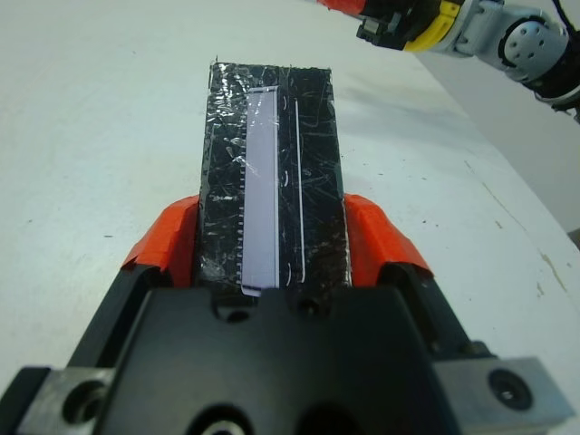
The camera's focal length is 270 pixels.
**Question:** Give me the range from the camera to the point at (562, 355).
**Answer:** 13.2 cm.

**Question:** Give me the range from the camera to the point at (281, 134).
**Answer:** 12.2 cm.

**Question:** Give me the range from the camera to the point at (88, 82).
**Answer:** 23.4 cm.

